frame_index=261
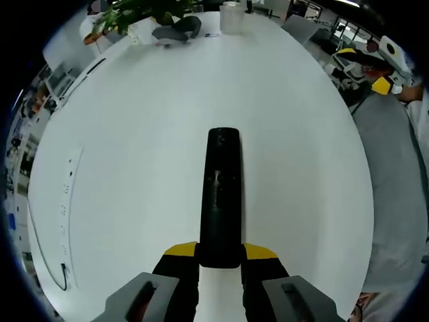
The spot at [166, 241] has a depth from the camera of 14.3 cm.
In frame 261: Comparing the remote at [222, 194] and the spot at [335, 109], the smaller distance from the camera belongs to the remote at [222, 194].
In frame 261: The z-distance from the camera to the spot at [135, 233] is 14.3 cm.
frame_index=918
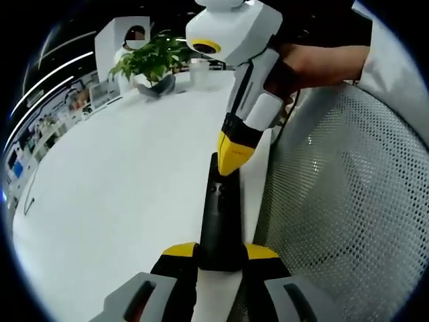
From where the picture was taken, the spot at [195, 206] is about 15.7 cm away.
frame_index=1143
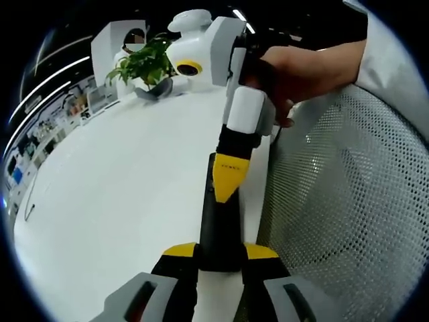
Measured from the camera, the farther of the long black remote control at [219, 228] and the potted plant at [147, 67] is the potted plant.
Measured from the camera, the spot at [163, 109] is 41.0 cm away.
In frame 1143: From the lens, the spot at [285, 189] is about 16.1 cm away.
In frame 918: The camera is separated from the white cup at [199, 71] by 45.2 cm.
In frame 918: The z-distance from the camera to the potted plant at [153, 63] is 42.4 cm.
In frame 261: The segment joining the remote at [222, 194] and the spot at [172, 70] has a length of 28.1 cm.
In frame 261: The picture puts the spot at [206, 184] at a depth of 13.4 cm.
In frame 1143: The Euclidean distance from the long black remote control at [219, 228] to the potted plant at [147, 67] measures 66.7 cm.
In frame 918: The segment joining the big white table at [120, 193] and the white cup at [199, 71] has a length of 51.7 cm.
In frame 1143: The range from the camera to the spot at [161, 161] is 22.0 cm.
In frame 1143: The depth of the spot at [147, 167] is 21.1 cm.
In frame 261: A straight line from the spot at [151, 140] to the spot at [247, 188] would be 14.6 cm long.
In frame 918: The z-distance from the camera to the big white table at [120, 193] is 16.7 cm.
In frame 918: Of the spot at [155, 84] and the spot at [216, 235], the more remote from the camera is the spot at [155, 84].
